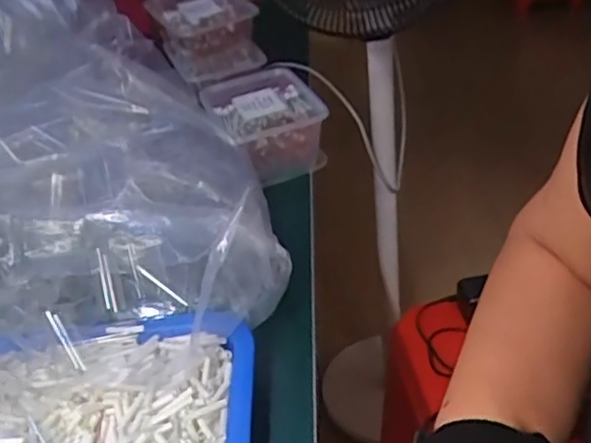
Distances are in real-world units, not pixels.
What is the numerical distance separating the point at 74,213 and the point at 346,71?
95.5cm

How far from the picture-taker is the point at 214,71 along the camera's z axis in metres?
0.803

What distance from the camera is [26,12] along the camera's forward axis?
0.730 meters

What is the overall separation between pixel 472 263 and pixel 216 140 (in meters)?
1.611

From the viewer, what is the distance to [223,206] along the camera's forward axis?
20.73 inches

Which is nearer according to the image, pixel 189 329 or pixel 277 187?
pixel 189 329

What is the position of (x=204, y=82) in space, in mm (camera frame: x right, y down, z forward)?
(-111, -169, 787)

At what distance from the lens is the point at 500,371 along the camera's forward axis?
1.133 ft

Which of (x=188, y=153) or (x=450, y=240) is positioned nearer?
(x=188, y=153)

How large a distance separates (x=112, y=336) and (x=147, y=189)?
119 mm

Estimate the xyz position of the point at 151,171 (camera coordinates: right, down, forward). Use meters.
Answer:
(-0.118, -0.041, 0.530)

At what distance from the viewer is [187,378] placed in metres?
0.449

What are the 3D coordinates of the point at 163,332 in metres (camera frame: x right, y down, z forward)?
(-0.101, 0.085, 0.496)

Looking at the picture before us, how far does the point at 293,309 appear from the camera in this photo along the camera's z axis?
21.00 inches

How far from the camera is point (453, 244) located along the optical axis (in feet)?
6.698

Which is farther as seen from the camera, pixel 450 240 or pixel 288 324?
pixel 450 240

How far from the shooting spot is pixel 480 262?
209.6cm

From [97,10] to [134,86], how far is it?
18.3 cm

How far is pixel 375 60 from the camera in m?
0.934

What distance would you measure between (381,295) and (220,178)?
51.39 inches

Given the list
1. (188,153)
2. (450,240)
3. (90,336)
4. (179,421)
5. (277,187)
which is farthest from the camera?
(450,240)

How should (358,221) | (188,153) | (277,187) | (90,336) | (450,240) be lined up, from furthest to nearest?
(450,240) → (358,221) → (277,187) → (188,153) → (90,336)

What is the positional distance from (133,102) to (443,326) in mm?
487
